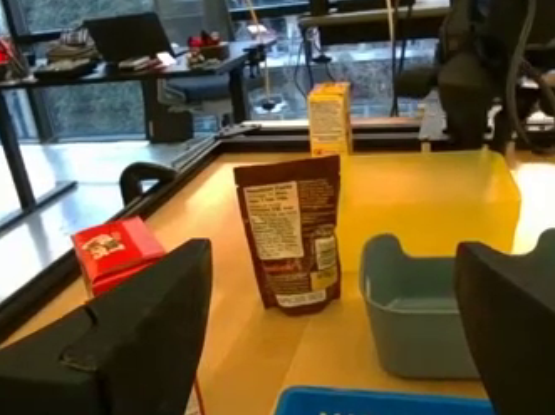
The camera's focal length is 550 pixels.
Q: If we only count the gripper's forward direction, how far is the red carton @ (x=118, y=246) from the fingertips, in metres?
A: 0.171
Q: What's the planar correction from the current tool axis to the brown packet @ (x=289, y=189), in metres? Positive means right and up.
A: (-0.006, -0.096)
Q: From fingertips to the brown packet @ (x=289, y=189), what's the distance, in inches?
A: 11.5
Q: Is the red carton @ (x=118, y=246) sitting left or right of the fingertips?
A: left
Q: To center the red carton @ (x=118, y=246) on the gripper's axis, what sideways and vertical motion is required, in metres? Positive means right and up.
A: (-0.101, -0.087)
